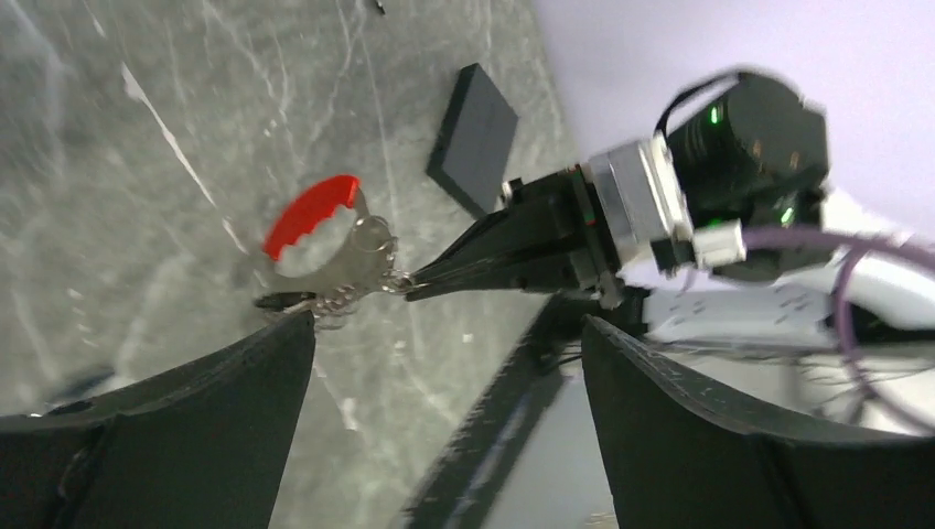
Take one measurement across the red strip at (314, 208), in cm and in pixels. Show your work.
Physical span ≈ 9.1 cm
Opposite edges: (263, 245), (358, 178)
Apparent span = √((358 - 263)² + (245 - 178)²) = 116 px
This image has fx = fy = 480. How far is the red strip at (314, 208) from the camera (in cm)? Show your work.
Depth = focal length × physical span / apparent span = 480 × 9.1 / 116 = 37.7 cm
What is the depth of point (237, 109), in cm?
35.9
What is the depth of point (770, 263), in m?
0.309
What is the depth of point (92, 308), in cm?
28.3
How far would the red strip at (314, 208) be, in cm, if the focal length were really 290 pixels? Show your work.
Depth = focal length × physical span / apparent span = 290 × 9.1 / 116 = 22.8 cm
